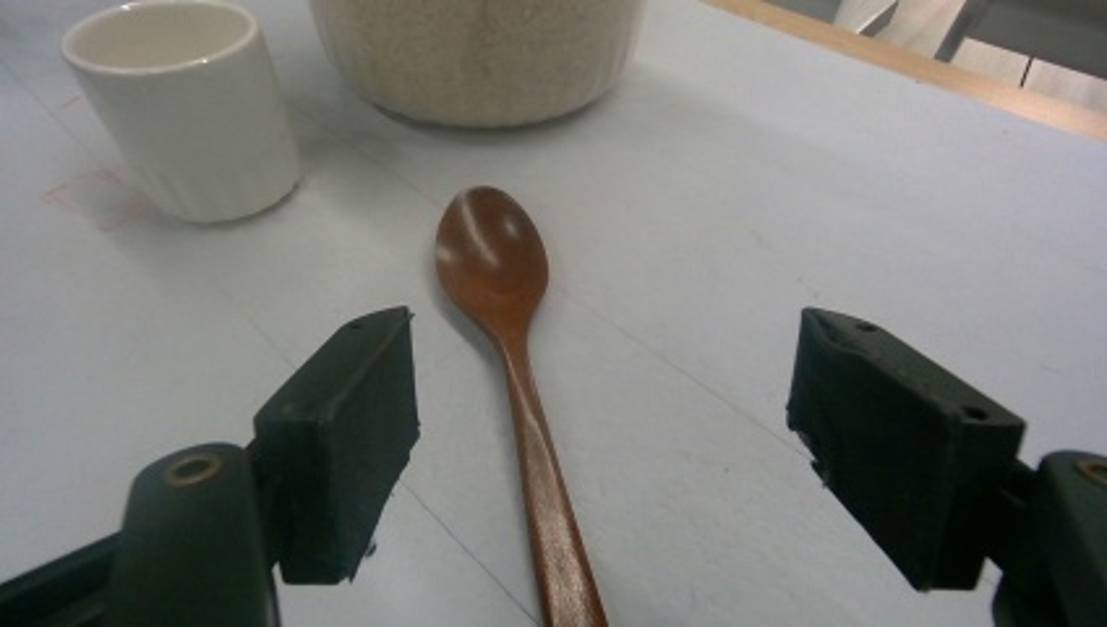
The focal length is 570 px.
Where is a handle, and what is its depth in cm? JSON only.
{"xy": [562, 570], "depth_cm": 15.4}
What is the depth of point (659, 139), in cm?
29.9
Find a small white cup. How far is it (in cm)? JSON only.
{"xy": [155, 84], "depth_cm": 18.7}
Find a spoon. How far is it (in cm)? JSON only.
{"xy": [489, 252], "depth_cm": 20.6}
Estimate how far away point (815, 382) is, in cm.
9.0
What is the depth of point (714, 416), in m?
0.190
